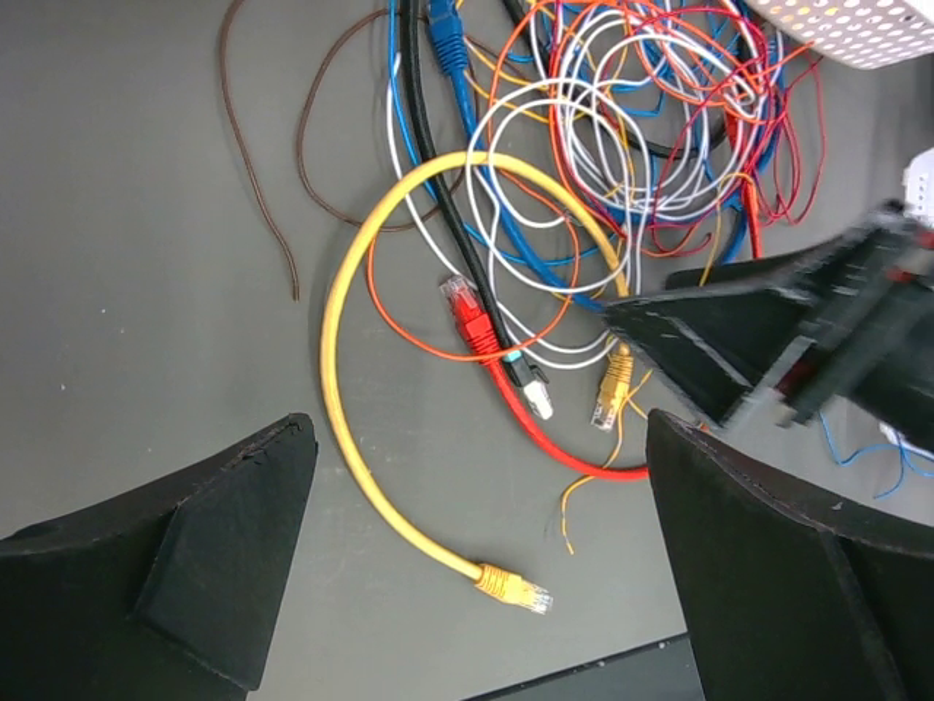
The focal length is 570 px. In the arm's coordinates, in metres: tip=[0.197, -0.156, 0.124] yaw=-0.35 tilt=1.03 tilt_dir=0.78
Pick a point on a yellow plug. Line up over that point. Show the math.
Yellow plug: at (507, 587)
Spot straight below the gripper: (335, 403)
Gap right in the picture ~ 0.086 m
Gap up in the picture ~ -0.094 m
Picture right, in the arm's axes = (cos(yaw), sin(yaw)) = (cos(-0.35), sin(-0.35)) = (0.939, -0.343)
Picture up, in the arm's axes = (-sin(yaw), cos(yaw)) = (0.343, 0.939)
Move = gap right * picture right + gap up * picture up = 0.086 * (0.939, -0.343) + (-0.094) * (0.343, 0.939) = (0.049, -0.118) m
Goal = tip + move = (0.197, -0.156) + (0.049, -0.118) = (0.246, -0.274) m
Distance to move = sqrt(0.049**2 + (-0.118)**2) = 0.128 m
Already lined up (within 0.02 m)? 0.128 >= 0.02, so no
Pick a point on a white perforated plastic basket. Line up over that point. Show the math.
White perforated plastic basket: at (857, 32)
Spot straight below the gripper: (335, 403)
Gap right in the picture ~ 0.323 m
Gap up in the picture ~ 0.227 m
Picture right, in the arm's axes = (cos(yaw), sin(yaw)) = (cos(-0.35), sin(-0.35)) = (0.939, -0.343)
Picture up, in the arm's axes = (-sin(yaw), cos(yaw)) = (0.343, 0.939)
Move = gap right * picture right + gap up * picture up = 0.323 * (0.939, -0.343) + 0.227 * (0.343, 0.939) = (0.381, 0.102) m
Goal = tip + move = (0.197, -0.156) + (0.381, 0.102) = (0.578, -0.054) m
Distance to move = sqrt(0.381**2 + 0.102**2) = 0.394 m
Already lined up (within 0.02 m)? 0.394 >= 0.02, so no
